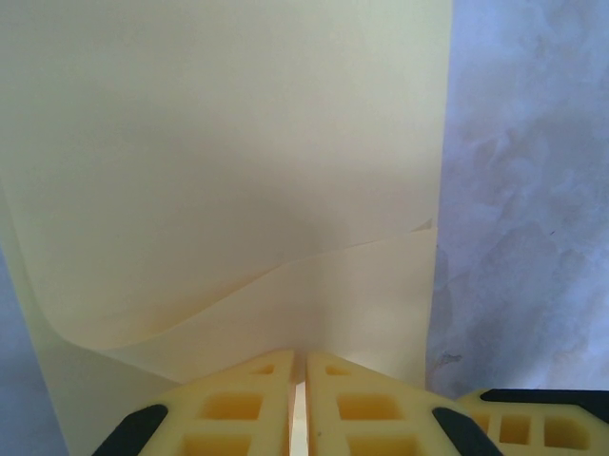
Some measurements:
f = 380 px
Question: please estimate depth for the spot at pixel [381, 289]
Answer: About 10.1 centimeters.

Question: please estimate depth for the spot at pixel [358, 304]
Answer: About 9.9 centimeters.

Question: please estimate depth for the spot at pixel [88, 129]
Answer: About 6.0 centimeters.

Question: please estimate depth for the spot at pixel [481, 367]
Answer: About 13.7 centimeters.

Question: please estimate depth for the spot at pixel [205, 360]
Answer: About 8.2 centimeters.

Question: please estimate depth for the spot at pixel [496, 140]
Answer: About 10.6 centimeters.

